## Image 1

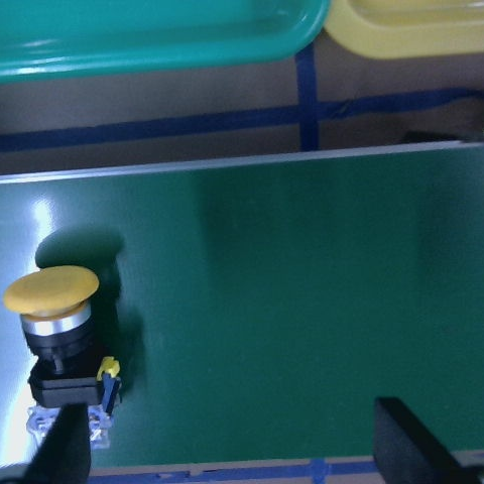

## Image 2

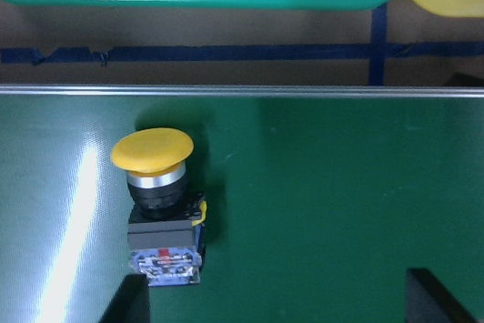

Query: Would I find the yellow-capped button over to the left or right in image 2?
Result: left
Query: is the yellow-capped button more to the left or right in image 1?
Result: left
